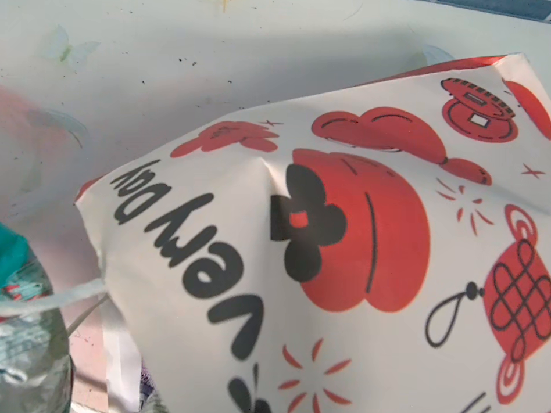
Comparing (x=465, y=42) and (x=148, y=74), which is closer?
(x=148, y=74)

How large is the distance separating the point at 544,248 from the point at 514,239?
0.020 meters

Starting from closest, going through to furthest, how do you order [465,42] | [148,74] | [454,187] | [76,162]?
1. [454,187]
2. [76,162]
3. [148,74]
4. [465,42]

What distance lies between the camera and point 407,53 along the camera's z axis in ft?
1.232

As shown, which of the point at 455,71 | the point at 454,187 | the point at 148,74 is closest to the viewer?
the point at 454,187

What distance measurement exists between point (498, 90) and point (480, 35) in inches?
6.91

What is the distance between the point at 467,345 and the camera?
0.143 meters

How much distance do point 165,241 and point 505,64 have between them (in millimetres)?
273

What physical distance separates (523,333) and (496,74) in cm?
17.4

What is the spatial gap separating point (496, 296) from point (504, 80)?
0.547 ft

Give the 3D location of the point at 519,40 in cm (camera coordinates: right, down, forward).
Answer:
(23.4, -15.1, 40.1)

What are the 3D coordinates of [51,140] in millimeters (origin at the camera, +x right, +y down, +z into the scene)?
(-174, -47, 290)

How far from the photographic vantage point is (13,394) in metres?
0.107

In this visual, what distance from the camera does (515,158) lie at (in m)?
0.213

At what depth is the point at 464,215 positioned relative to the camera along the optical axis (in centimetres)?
15.8

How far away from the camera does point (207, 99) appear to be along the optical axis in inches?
12.79

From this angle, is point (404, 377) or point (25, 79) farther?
point (25, 79)

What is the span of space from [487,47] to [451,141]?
251 mm

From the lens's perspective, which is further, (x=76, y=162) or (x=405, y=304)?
(x=76, y=162)

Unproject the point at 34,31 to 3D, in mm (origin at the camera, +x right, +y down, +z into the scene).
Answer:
(-205, -139, 313)

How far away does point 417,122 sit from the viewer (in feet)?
0.664

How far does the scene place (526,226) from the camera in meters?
0.177

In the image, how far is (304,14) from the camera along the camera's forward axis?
367 millimetres
